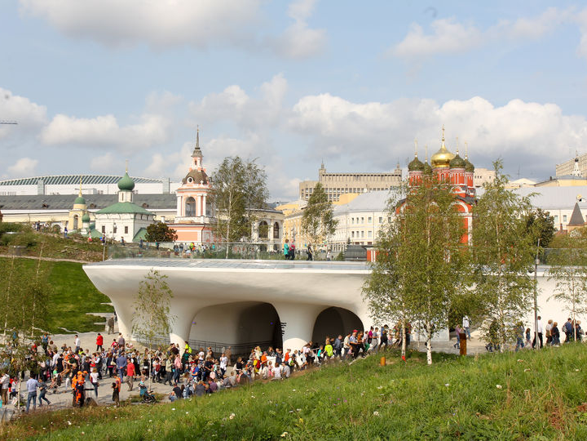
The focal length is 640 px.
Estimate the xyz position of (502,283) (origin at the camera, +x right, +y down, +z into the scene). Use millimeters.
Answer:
(6484, 1962, 19938)

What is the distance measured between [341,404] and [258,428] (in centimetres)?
182

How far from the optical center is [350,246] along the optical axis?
96.6 ft

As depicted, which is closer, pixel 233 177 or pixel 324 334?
pixel 324 334

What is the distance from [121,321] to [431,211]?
2273cm

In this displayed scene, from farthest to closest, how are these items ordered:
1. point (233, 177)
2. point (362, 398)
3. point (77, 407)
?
point (233, 177) > point (77, 407) > point (362, 398)

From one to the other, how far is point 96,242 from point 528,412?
6917cm

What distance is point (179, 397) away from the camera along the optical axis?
2055 centimetres

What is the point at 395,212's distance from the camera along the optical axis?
22722 mm

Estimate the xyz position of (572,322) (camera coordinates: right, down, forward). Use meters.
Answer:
(10.90, 3.97, 25.19)

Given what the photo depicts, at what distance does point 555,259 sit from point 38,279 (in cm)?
1994

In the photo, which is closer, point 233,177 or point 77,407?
point 77,407

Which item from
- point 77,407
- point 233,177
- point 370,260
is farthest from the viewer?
point 233,177

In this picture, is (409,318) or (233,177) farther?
(233,177)

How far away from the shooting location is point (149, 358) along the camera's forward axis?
25.9 metres

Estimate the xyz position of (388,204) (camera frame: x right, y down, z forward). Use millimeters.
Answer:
(3319, -555, 22353)

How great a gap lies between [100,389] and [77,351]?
12.2 ft

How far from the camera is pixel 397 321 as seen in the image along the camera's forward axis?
21813 millimetres

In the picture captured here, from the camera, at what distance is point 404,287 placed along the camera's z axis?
66.7ft

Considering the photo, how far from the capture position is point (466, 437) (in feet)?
33.1

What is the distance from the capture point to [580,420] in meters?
10.1

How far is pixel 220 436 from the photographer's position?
472 inches

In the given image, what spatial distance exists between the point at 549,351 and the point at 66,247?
203ft
